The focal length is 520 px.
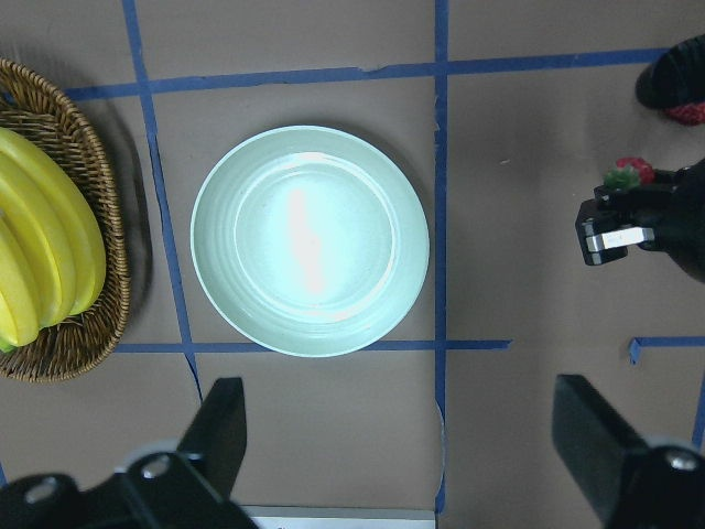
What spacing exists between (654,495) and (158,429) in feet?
1.713

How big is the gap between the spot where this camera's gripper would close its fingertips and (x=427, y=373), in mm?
330

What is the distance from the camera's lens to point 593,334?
454 millimetres

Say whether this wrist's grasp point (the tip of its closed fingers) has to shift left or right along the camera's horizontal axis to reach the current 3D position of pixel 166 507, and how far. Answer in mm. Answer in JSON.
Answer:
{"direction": "left", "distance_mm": 44}

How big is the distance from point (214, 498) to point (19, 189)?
14.67 inches

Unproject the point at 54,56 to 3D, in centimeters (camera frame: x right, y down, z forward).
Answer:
(-24.7, -16.6, 41.3)

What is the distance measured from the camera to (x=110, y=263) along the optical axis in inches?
17.38

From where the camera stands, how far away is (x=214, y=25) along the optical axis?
0.397 m

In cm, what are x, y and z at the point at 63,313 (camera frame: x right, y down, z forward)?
(-23.8, 4.0, 41.1)

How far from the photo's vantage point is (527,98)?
39.6 centimetres

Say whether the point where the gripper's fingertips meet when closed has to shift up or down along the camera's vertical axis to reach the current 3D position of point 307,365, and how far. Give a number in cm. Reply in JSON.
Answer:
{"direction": "down", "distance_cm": 5.8}

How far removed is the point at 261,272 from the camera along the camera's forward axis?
0.449 m

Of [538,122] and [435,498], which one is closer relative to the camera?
[538,122]

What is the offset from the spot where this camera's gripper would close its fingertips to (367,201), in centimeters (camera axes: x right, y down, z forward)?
(-0.6, -8.9, 26.2)

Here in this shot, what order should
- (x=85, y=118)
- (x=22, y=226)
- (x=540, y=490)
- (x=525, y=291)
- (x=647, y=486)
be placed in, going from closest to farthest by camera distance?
(x=647, y=486), (x=22, y=226), (x=85, y=118), (x=525, y=291), (x=540, y=490)

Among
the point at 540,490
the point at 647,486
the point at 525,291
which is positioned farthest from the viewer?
the point at 540,490

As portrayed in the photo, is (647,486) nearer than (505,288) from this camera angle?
Yes

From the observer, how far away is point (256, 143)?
1.310 feet

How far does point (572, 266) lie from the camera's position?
0.436 metres

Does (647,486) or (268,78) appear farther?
(268,78)

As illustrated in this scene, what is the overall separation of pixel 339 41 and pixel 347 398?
1.036 feet

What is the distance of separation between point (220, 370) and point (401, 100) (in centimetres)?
29.9

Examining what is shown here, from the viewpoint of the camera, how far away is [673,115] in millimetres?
379

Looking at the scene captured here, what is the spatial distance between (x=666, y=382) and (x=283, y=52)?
43.7 centimetres

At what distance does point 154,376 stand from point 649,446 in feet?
1.573

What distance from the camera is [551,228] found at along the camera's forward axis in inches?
16.81

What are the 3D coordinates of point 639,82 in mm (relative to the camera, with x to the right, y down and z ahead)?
(209, -136, 385)
